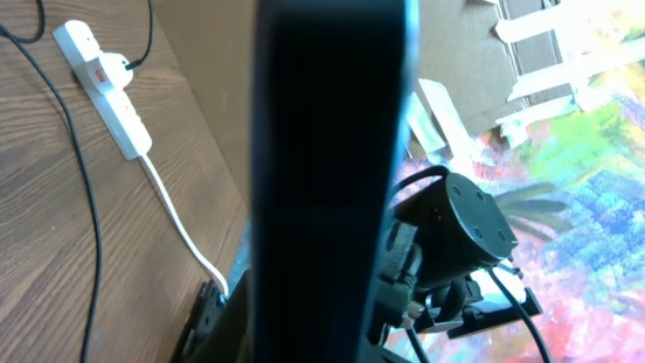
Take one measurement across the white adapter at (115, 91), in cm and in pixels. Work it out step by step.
True size ≈ 20.3 cm
Edges: (73, 20), (148, 147)
Apparent size = √((148 - 73)² + (147 - 20)²) = 147 px
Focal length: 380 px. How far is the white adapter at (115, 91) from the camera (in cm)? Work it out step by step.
Depth = focal length × true size / apparent size = 380 × 20.3 / 147 = 52.5 cm
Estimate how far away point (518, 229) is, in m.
1.004
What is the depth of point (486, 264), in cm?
20.8
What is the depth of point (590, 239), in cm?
99.9
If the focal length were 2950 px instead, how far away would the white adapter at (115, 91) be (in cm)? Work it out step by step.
Depth = focal length × true size / apparent size = 2950 × 20.3 / 147 = 407.4 cm
